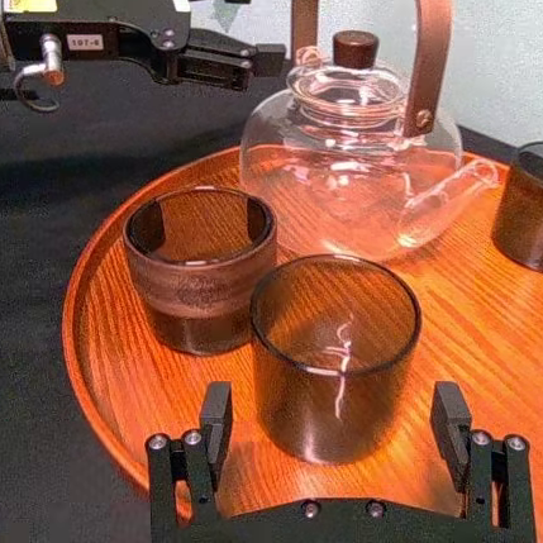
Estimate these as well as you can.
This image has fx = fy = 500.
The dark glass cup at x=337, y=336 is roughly 56 mm across.
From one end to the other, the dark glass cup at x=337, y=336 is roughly 85 mm.
